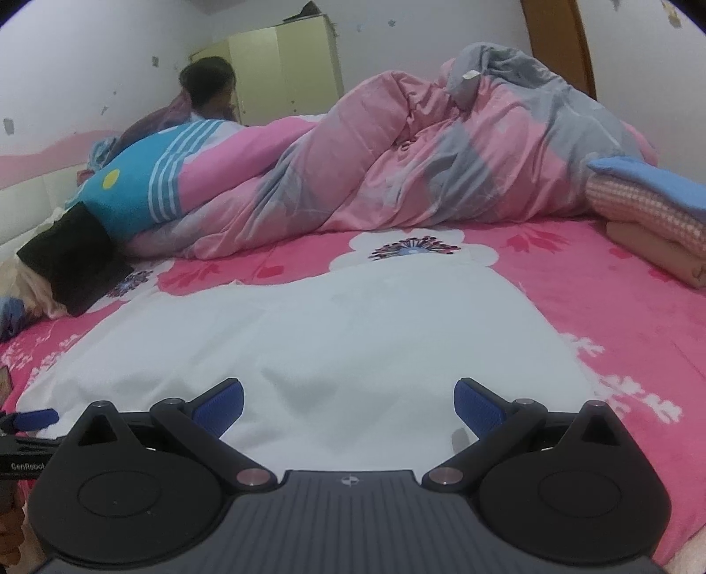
**Question:** quick q: the bunched quilt located at 441,159 under 99 cm from the cam? Yes or no?
**Answer:** yes

**Question:** Is the distance from the camera to pixel 174,74 smaller than the distance from the camera to pixel 277,428? Yes or no?
**Answer:** no

**Question:** Pixel 576,198 nearer to the lens than pixel 556,337? Yes or no?
**Answer:** no

**Question:** What's the depth to pixel 95,314?
**Answer:** That's 47.7 cm.

**Question:** Is pixel 319,378 less than 9 cm away from where the picture was taken? Yes or no?
**Answer:** no

**Question:** Looking at this photo, what's the depth of pixel 524,470?
**Answer:** Depth: 5.5 cm.

